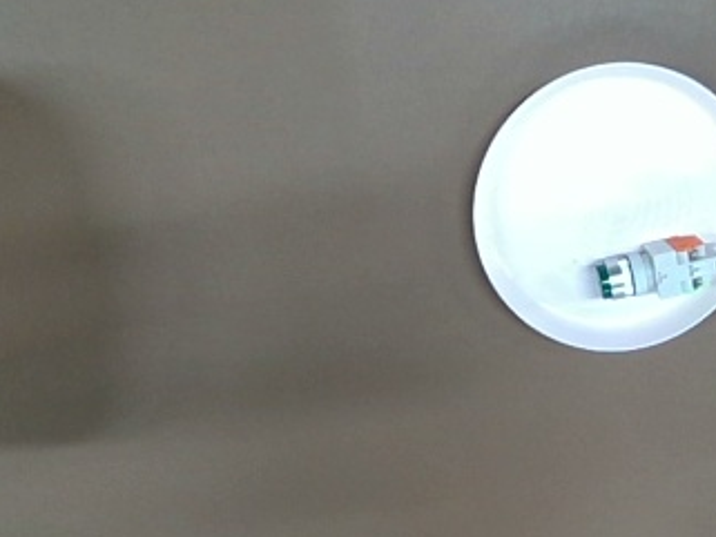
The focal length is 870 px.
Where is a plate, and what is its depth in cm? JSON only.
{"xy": [623, 157], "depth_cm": 55.4}
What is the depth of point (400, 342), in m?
0.592
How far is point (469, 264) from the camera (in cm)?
57.6
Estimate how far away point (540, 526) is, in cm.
63.6
